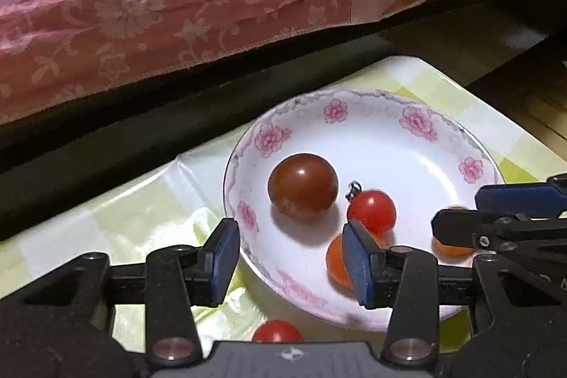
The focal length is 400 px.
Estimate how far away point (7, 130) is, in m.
0.208
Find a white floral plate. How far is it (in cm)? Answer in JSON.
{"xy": [417, 149], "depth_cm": 29.5}
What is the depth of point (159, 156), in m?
0.281
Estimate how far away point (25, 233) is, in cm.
22.4
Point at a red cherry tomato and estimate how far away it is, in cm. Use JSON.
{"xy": [372, 211], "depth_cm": 23.1}
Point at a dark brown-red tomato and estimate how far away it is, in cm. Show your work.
Position in the image: (303, 186)
Endpoints: (271, 171), (335, 203)
Span in pixels = √((335 - 271)² + (203 - 171)²) = 72 px
Real span ≈ 4.3 cm
Depth = focal length × real span / span in pixels = 400 × 4.3 / 72 = 23.9 cm
